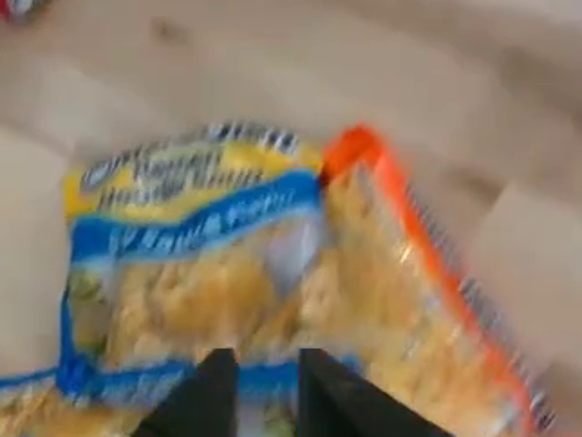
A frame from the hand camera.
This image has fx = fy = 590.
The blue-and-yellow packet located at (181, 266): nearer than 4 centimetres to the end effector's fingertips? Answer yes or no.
no
